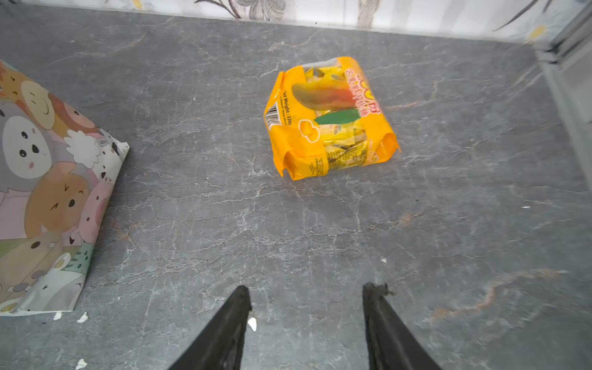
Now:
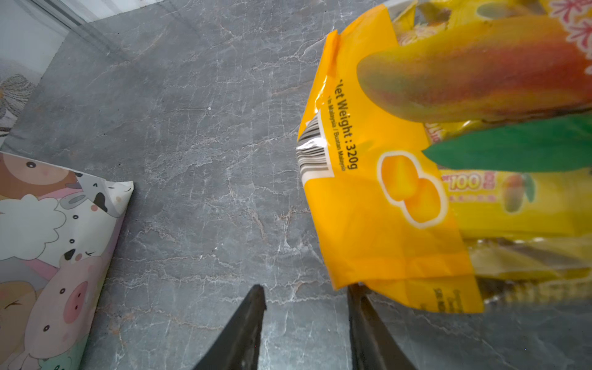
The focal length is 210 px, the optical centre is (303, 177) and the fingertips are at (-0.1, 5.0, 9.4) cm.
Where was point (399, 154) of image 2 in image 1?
[306, 120]
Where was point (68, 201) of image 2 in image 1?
[99, 141]
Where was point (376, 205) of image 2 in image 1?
[298, 136]
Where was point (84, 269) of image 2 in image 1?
[106, 190]
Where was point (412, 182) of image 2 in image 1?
[310, 129]
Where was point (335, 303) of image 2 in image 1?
[279, 193]
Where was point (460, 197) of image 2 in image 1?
[323, 132]
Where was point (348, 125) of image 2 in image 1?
[288, 108]
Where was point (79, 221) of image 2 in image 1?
[106, 156]
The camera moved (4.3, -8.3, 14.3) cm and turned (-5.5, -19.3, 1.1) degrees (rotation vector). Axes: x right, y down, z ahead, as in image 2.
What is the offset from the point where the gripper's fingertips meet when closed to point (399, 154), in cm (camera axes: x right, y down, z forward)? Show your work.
In image 1: (306, 120)
Lens distortion: small, but non-square pixels can throw off triangulation
Estimated depth ≈ 9.7 cm
Right of the camera = (x - centre x) * depth / focal length = (399 - 303) * 9.7 / 210 = 4.4 cm
Down from the camera = (y - centre y) * depth / focal length = (154 - 177) * 9.7 / 210 = -1.1 cm
From the fingertips = (right, down, depth) - fingertips = (4.4, -1.1, 9.7) - (-0.1, 5.0, 9.4) = (4.5, -6.1, 0.3) cm
Between the fingers? no
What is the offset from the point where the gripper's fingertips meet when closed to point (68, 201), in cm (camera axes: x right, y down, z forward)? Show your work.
In image 1: (99, 141)
Lens distortion: small
Corrected for the turn = (99, 141) rotated by (5.5, 19.3, -1.1) degrees = (203, 132)
Shift in x = 203 - 68 = 135 px
Pixels from centre = 203 - 303 = -100 px
Depth = (focal length * move right - pixels from centre * move ahead) / shift = (210 * 4.3 - (-100) * 14.3) / 135 = (903 - (-1430)) / 135 = 2333 / 135 = 17.3 cm
Right of the camera ≈ -19.5 cm
Down from the camera ≈ 1.9 cm
From the fingertips = (right, down, depth) - fingertips = (-19.5, 1.9, 17.3) - (-0.1, 5.0, 9.4) = (-19.4, -3.1, 7.9) cm
Between the fingers? no
